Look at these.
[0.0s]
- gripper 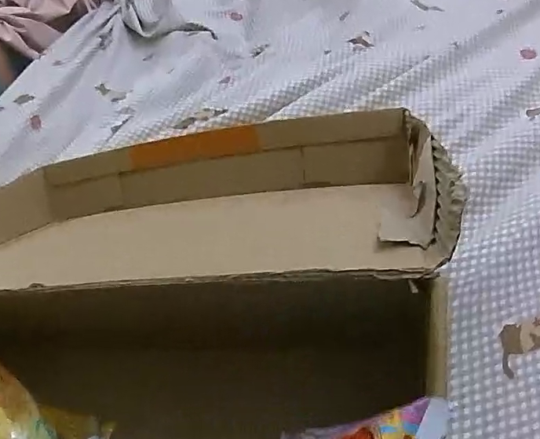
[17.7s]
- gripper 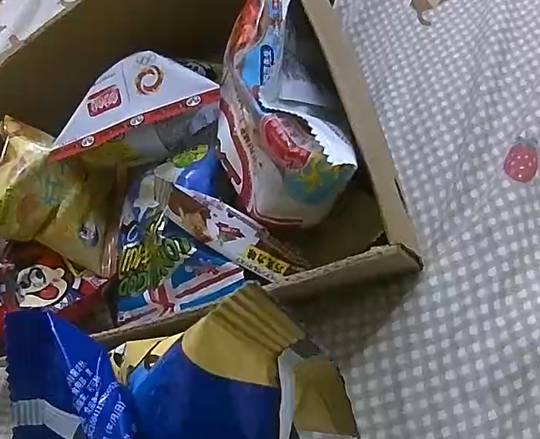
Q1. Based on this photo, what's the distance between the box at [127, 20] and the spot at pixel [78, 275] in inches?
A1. 6.3 inches

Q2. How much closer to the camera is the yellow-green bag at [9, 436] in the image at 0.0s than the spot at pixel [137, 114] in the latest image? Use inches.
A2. 2.9 inches

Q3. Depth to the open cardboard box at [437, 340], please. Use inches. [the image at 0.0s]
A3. 5.5 inches

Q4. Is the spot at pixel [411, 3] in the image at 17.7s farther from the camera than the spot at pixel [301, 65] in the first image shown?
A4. no

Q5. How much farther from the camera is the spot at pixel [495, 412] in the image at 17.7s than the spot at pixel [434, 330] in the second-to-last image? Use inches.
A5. 1.2 inches

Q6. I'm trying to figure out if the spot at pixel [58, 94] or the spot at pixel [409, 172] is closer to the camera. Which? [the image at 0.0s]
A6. the spot at pixel [409, 172]

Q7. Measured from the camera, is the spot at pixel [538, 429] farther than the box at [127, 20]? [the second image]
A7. no

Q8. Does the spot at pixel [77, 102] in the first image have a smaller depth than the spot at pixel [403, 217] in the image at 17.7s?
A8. no

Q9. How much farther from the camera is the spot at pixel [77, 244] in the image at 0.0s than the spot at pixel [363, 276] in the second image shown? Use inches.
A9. 2.0 inches

